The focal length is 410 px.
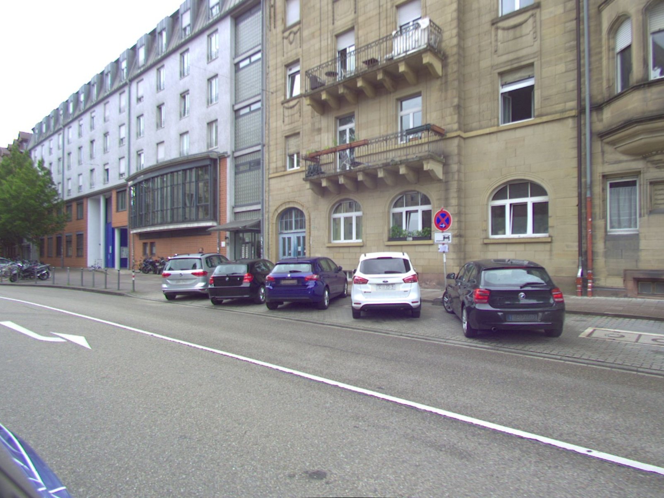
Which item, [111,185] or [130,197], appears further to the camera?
[111,185]

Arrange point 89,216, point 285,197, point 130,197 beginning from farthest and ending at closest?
point 89,216 → point 130,197 → point 285,197

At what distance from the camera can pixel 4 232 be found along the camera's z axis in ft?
149

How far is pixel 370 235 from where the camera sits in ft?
55.6

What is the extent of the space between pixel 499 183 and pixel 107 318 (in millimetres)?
12394

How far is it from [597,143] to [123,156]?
3554cm

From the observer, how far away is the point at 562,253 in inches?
485

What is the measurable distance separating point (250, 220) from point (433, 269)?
40.8ft

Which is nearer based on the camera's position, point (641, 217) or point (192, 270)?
point (641, 217)

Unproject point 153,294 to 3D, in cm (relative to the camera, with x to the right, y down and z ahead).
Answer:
(-745, 187, 1773)

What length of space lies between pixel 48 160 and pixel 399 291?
57.1 meters

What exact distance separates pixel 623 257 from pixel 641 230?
84cm

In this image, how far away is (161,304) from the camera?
576 inches

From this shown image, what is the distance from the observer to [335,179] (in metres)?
17.5

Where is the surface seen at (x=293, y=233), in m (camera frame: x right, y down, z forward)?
(-1.96, -0.77, 21.26)

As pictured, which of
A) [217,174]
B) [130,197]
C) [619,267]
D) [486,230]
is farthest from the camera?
[130,197]

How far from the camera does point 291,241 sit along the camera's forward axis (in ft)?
75.7

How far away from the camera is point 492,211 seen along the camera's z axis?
1426 centimetres

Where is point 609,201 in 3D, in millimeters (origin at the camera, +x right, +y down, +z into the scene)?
(8106, -1336, 11690)

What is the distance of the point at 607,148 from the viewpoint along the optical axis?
11.5 m

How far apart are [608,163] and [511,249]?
365cm

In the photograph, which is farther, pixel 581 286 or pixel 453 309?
pixel 581 286

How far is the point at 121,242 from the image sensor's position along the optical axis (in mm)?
39226
